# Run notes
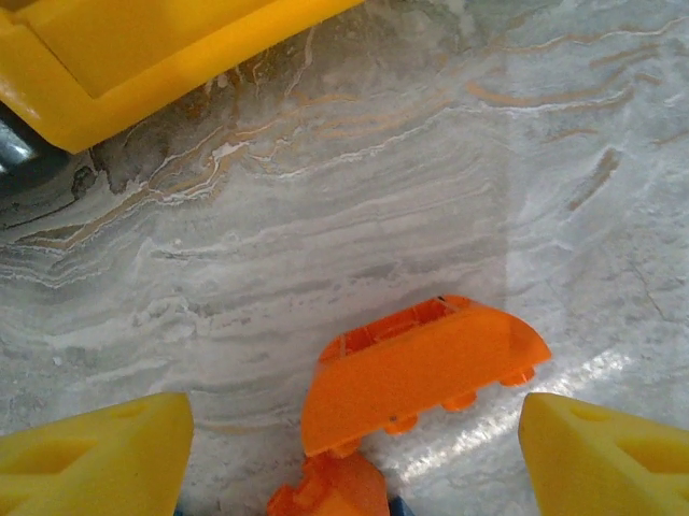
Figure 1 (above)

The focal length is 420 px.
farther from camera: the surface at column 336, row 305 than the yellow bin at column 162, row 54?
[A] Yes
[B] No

[A]

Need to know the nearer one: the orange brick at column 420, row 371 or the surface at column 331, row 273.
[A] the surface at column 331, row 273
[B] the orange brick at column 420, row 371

[B]

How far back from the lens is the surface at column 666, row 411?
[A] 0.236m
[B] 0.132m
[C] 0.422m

[B]

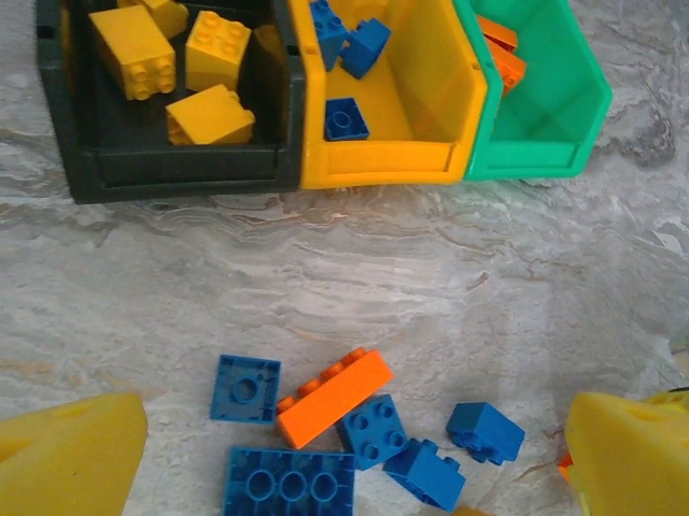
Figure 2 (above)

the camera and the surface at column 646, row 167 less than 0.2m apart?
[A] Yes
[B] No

[B]

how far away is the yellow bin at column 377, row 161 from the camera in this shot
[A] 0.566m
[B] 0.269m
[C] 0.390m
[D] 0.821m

[B]

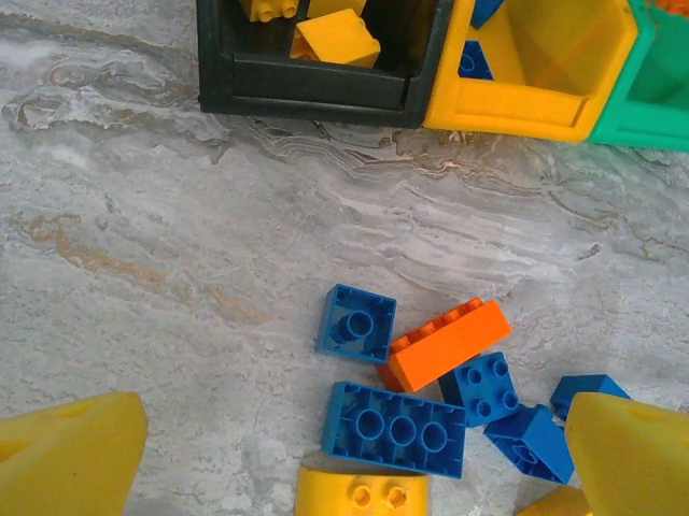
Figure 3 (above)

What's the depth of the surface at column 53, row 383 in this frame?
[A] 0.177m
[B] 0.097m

[A]

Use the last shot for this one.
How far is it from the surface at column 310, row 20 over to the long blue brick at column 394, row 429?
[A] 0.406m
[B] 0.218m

[B]

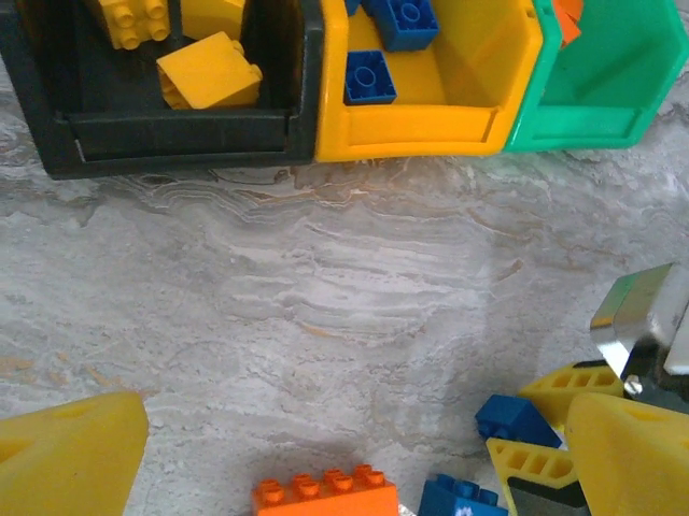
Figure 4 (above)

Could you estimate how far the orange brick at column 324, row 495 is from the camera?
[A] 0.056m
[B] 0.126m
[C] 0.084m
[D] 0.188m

[D]

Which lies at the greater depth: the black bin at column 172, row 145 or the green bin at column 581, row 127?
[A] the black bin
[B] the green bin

[B]

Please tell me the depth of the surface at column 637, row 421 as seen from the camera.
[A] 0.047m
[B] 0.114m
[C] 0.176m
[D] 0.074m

[D]

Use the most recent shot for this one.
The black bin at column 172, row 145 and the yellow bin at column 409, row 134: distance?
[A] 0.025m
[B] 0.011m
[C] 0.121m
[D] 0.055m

[C]

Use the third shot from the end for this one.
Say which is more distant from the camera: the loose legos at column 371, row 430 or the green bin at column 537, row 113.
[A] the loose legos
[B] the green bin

[B]

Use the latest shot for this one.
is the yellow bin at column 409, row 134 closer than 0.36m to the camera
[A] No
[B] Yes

[B]

